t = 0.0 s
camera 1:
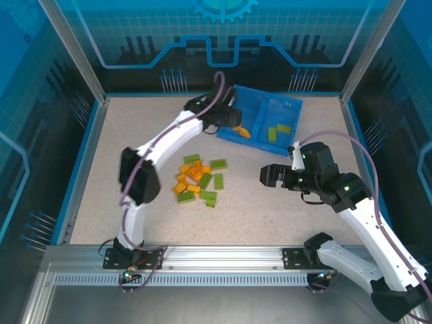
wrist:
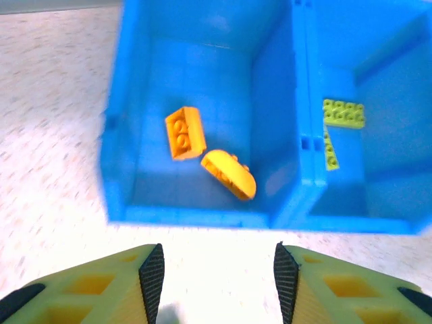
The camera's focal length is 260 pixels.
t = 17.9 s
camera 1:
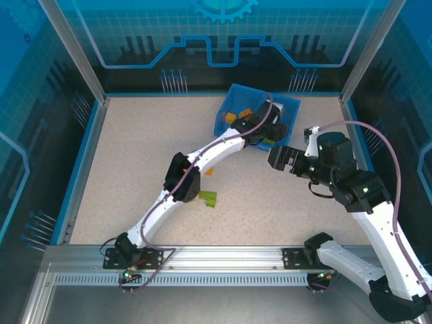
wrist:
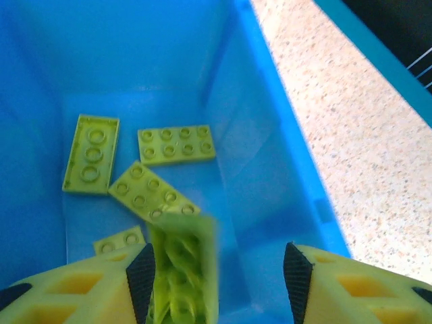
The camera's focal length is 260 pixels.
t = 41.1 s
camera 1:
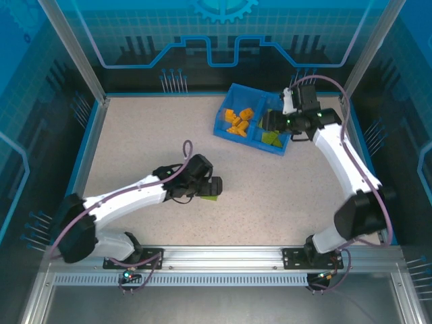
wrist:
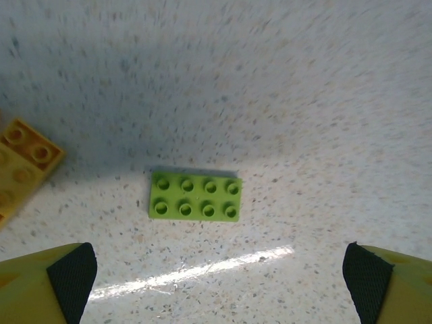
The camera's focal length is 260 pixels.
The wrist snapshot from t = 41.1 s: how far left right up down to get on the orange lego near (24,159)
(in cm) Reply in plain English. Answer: 11.0 cm left and 0.8 cm up to line up with the orange lego near (24,159).
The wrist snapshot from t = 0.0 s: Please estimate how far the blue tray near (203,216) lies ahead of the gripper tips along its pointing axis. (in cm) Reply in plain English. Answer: 11.6 cm from the fingertips.
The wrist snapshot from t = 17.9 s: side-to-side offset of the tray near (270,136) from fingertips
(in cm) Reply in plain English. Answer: About 2.7 cm right, I think.
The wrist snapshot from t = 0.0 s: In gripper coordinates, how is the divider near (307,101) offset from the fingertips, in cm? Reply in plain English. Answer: 6.9 cm right, 2.0 cm up and 14.3 cm forward to reach the divider near (307,101).
